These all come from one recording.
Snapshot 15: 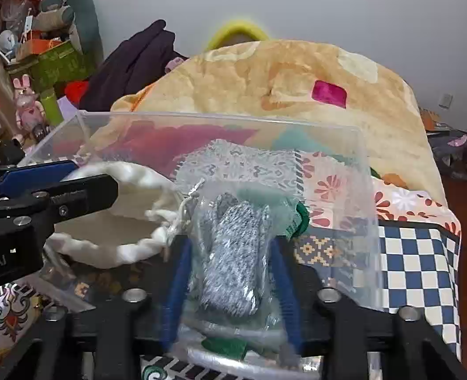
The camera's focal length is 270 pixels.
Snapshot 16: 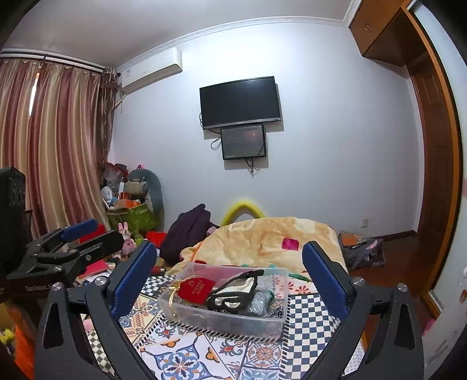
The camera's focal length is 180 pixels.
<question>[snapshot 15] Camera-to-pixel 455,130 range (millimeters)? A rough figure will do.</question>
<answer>1016</answer>
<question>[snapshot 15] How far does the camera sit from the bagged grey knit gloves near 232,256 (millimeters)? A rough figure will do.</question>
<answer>121</answer>
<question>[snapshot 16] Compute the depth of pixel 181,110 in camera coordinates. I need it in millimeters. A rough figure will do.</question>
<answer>1700</answer>
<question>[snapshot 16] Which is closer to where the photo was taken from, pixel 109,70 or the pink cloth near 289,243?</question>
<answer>pink cloth near 289,243</answer>
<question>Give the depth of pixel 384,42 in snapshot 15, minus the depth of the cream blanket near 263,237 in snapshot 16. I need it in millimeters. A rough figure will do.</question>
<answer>246</answer>
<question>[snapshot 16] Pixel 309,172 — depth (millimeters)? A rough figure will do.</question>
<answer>1522</answer>
